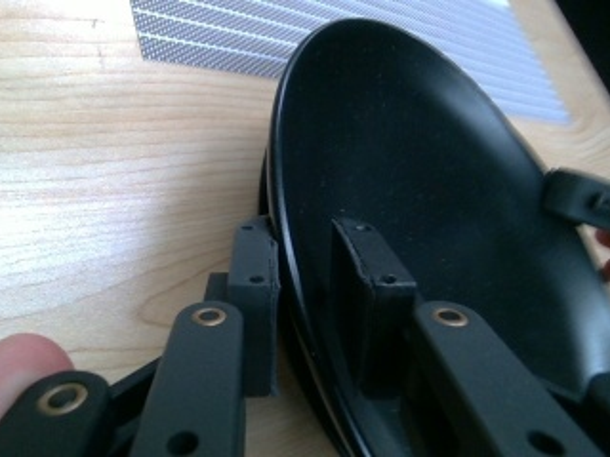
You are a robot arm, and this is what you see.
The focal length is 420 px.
**Question:** the depth at the top plate near column 435, row 191?
**Answer:** 21.2 centimeters

**Question:** How far from the top plate near column 435, row 191 is the surface at column 248, row 326?
**Answer:** 15.9 centimeters

**Question:** Determine the additional camera distance of the surface at column 0, row 315 over the surface at column 248, row 326.
**Answer:** 3.0 centimeters

**Question:** Find the depth of the surface at column 128, row 412.
**Answer:** 6.2 centimeters

**Question:** How far apart, point to point, are the surface at column 128, row 412 and the surface at column 349, row 298?
**Answer:** 4.7 centimeters

**Question:** Which has more distance from the camera: the surface at column 349, row 298 or the surface at column 469, row 227?
**Answer:** The surface at column 469, row 227

